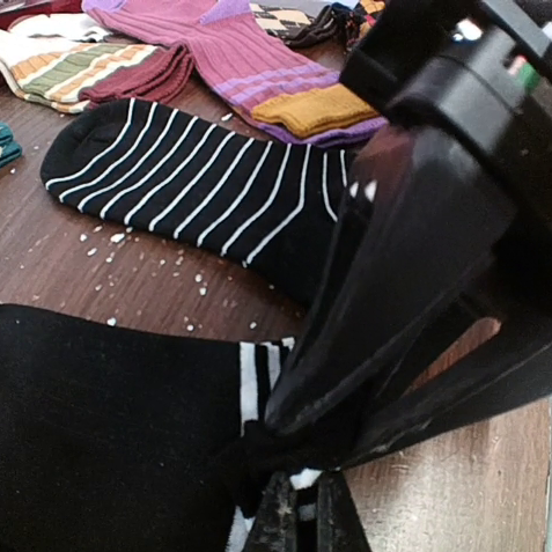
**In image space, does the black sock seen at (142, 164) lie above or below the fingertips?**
In the photo, the black sock seen at (142, 164) is above the fingertips.

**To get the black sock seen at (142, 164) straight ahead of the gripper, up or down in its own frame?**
You'd move up.

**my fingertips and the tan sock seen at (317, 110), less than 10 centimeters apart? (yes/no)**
no

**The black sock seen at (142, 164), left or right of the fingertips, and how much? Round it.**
Close to 8 centimeters left.

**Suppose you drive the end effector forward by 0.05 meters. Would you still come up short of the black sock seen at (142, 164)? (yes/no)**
yes

